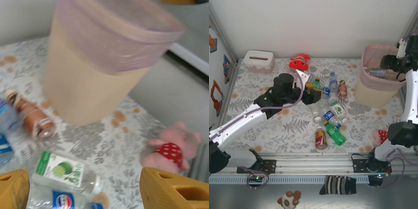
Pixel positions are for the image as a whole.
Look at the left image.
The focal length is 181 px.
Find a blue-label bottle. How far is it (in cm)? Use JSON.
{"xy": [61, 204], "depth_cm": 30.3}
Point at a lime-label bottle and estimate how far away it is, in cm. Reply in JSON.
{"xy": [62, 170], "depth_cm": 36.2}
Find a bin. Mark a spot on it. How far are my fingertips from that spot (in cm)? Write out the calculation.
Where the fingertips would meet: pixel (84, 177), depth ≈ 9.3 cm
Bin: pixel (87, 78), depth ≈ 37.0 cm
Ahead = object depth - fingertip depth = 37.0 - 9.3 = 27.7 cm
Right of the fingertips ≈ 1.2 cm
Down from the fingertips ≈ -10.0 cm
Distance = √(ahead² + right² + down²) = √(27.7² + 1.2² + (-10.0)²) = 29.5 cm
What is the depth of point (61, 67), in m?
0.405
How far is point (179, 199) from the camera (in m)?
0.060
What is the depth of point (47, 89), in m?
0.498
